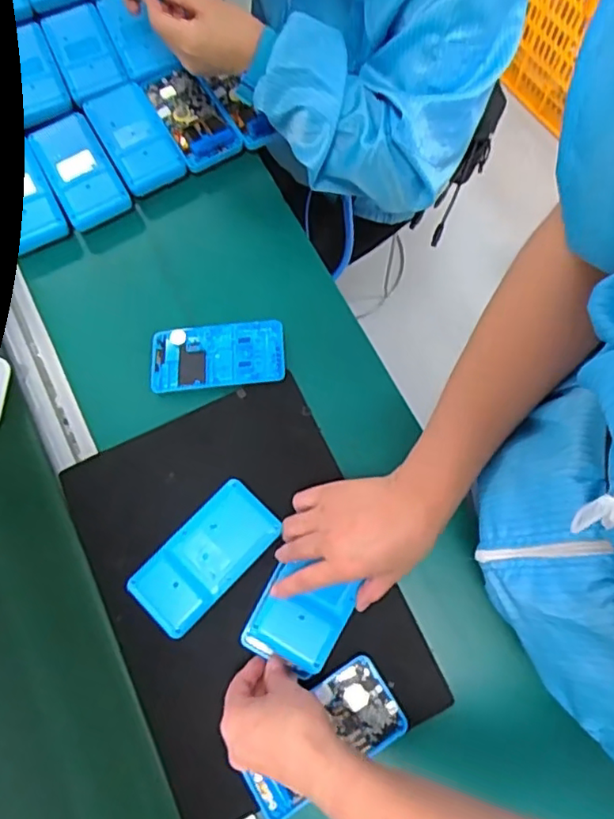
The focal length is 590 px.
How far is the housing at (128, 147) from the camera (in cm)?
68.8
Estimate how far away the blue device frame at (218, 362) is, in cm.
61.4
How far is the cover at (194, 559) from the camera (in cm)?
55.1
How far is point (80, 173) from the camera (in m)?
0.651
